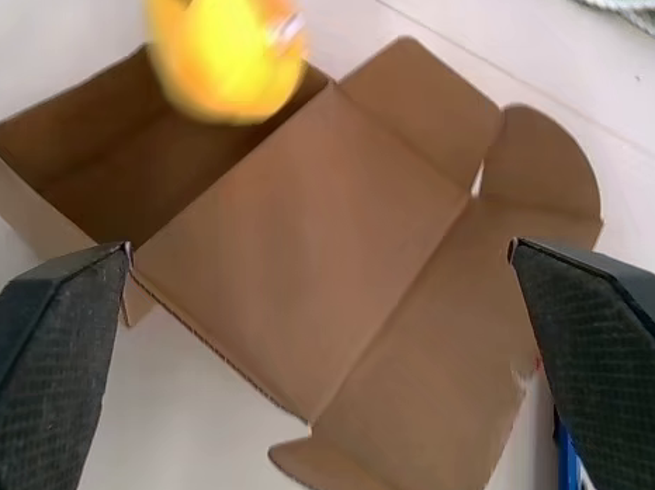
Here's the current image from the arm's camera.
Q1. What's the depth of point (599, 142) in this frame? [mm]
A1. 394 mm.

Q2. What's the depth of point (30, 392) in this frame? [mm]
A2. 61 mm.

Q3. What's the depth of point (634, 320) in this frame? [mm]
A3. 70 mm.

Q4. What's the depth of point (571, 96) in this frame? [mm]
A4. 418 mm.

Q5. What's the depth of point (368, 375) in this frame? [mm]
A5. 233 mm.

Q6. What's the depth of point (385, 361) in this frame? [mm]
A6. 235 mm.

